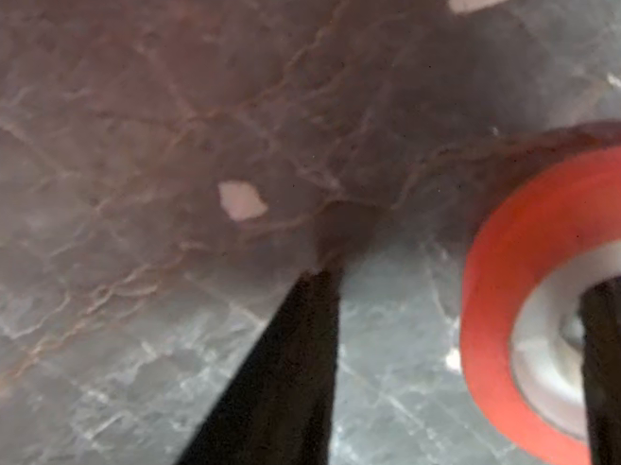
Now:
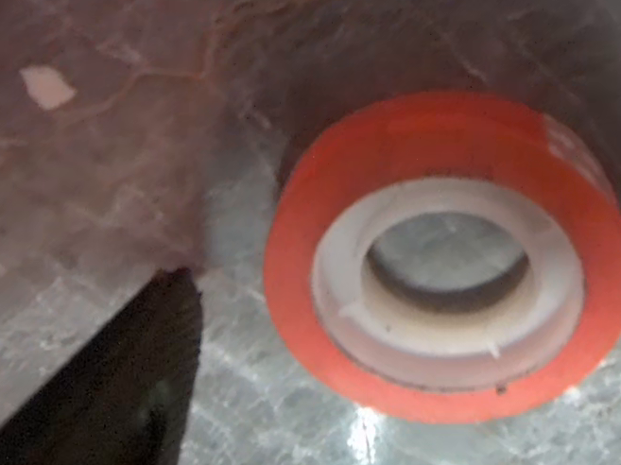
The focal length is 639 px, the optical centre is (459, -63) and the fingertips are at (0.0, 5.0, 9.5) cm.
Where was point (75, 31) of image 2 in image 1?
[280, 155]
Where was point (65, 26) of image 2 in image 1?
[272, 150]
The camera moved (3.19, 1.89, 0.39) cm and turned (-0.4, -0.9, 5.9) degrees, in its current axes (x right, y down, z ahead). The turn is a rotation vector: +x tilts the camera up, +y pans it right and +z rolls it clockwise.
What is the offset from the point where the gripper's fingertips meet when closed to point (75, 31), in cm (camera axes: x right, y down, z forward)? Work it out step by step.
Match in image 1: (280, 155)
Lens distortion: small
Without the rotation = (280, 155) rotated by (0.4, 0.9, -5.9) degrees = (314, 166)
Parallax in x = 314 - 75 = 239 px
Pixels from centre = 314 - 459 = -145 px
Depth = (focal length × move right - pixels from centre × move ahead) / parallax = (639 × 3.19 - (-145) × 0.39) / 239 = (2038.41 - (-56.55)) / 239 = 2094.96 / 239 = 8.8 cm
Right of the camera = (x - centre x) × depth / focal length = (75 - 459) × 8.8 / 639 = -5.3 cm
Down from the camera = (y - centre y) × depth / focal length = (31 - (-63)) × 8.8 / 639 = 1.3 cm
From the fingertips = (right, down, depth) - fingertips = (-5.3, 1.3, 8.8) - (0.0, 5.0, 9.5) = (-5.3, -3.7, -0.7) cm
If I closed now, would that point be between the fingertips? no
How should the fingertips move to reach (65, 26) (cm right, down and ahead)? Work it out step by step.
Match in image 1: (272, 150)
Lens distortion: small
Without the rotation = (272, 150) rotated by (0.4, 0.9, -5.9) degrees = (306, 162)
Parallax in x = 306 - 65 = 241 px
Pixels from centre = 306 - 459 = -153 px
Depth = (focal length × move right - pixels from centre × move ahead) / parallax = (639 × 3.19 - (-153) × 0.39) / 241 = (2038.41 - (-59.67)) / 241 = 2098.08 / 241 = 8.7 cm
Right of the camera = (x - centre x) × depth / focal length = (65 - 459) × 8.7 / 639 = -5.4 cm
Down from the camera = (y - centre y) × depth / focal length = (26 - (-63)) × 8.7 / 639 = 1.2 cm
From the fingertips = (right, down, depth) - fingertips = (-5.4, 1.2, 8.7) - (0.0, 5.0, 9.5) = (-5.4, -3.8, -0.8) cm
If I closed now, would that point be between the fingertips? no
